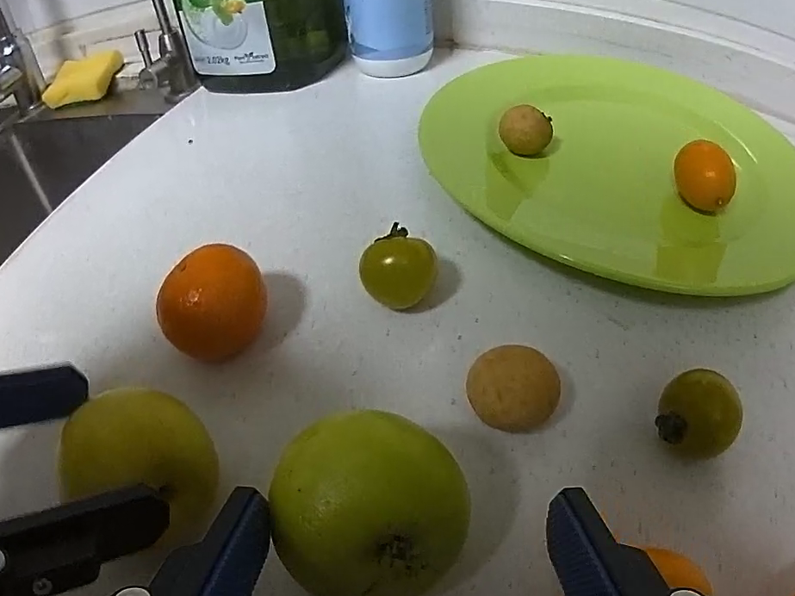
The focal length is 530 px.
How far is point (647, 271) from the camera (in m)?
0.180
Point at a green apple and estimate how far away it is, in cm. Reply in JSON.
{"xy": [368, 492], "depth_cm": 10.8}
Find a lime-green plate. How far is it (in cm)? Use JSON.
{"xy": [598, 204], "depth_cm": 22.6}
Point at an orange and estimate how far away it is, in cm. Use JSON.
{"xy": [210, 301], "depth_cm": 16.9}
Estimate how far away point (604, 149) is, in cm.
25.6
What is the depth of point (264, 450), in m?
0.168
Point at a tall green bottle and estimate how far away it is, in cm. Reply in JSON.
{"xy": [263, 3], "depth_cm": 27.9}
